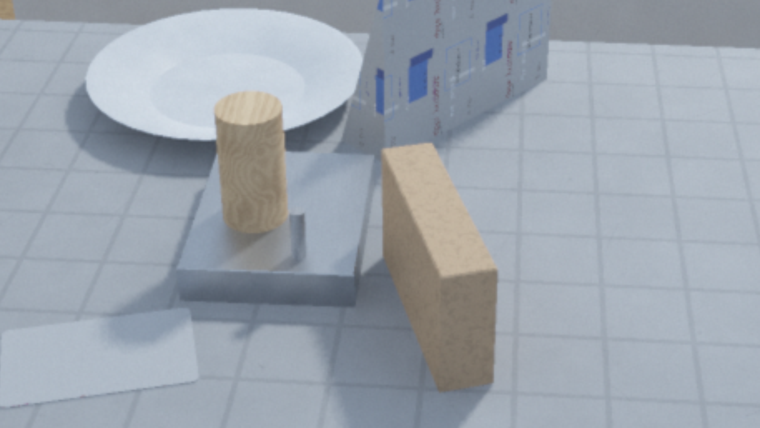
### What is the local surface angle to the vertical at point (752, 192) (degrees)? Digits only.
90

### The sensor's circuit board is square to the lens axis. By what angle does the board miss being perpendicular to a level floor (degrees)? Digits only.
34

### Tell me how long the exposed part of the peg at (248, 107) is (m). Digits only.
0.061

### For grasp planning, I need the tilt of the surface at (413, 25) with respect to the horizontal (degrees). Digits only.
90

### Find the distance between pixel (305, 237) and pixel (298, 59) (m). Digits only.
0.228

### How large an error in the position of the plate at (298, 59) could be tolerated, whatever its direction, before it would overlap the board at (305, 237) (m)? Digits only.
0.013

